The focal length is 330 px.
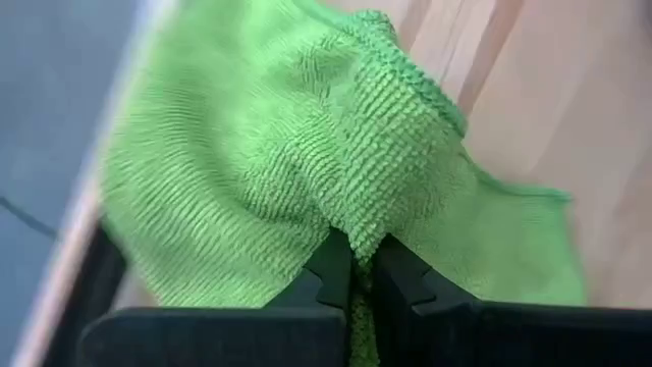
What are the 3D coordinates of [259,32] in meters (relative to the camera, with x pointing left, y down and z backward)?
(0.030, -0.066, -0.141)

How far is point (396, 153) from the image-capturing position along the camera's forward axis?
94mm

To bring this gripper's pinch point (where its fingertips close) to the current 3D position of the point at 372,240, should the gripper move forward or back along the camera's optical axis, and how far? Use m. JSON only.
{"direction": "back", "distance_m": 0.021}

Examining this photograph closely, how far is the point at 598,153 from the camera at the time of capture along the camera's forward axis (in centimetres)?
16.8

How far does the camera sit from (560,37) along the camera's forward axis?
163 millimetres

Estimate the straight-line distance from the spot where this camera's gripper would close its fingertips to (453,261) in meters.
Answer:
0.067

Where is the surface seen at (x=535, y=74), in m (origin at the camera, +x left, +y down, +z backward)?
(-0.105, -0.056, -0.166)

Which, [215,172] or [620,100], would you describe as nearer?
[215,172]

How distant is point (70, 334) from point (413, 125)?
0.212m

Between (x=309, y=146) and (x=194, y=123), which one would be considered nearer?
(x=309, y=146)

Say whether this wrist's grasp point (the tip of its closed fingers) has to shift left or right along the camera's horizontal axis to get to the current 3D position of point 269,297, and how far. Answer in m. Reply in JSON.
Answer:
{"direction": "left", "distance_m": 0.029}

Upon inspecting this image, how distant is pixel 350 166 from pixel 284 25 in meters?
0.077

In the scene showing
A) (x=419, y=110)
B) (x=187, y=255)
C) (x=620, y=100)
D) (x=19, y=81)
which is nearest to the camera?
(x=419, y=110)

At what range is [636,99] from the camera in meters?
0.164

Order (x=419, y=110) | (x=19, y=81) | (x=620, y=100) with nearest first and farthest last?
(x=419, y=110)
(x=620, y=100)
(x=19, y=81)

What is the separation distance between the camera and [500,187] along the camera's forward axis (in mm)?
169

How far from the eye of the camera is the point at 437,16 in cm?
16.5

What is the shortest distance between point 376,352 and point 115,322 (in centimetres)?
6.6

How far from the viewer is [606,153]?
16.8 centimetres

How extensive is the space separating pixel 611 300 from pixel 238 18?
236 millimetres

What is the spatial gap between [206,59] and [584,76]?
0.183 m

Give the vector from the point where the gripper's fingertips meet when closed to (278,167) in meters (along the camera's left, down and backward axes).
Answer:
(0.027, -0.025, -0.001)

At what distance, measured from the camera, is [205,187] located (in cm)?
11.7

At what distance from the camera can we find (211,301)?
11.5 centimetres

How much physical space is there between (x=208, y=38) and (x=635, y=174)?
219 mm

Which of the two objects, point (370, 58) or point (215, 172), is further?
point (215, 172)

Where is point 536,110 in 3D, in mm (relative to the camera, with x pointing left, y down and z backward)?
(-106, -39, -167)
